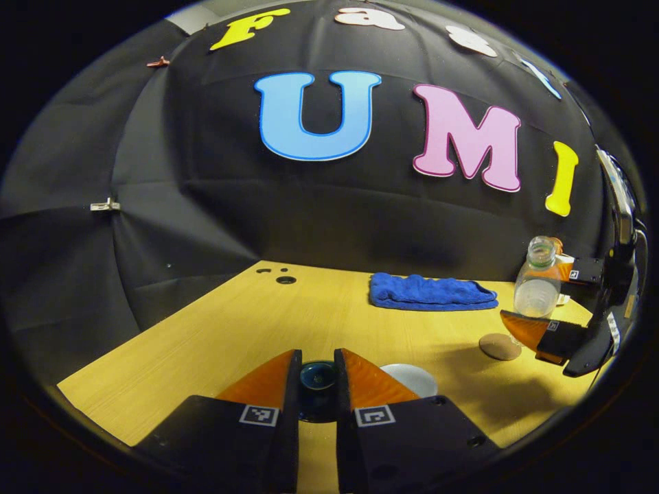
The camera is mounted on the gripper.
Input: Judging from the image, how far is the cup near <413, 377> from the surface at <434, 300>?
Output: Approx. 0.316m
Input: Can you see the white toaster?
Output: No
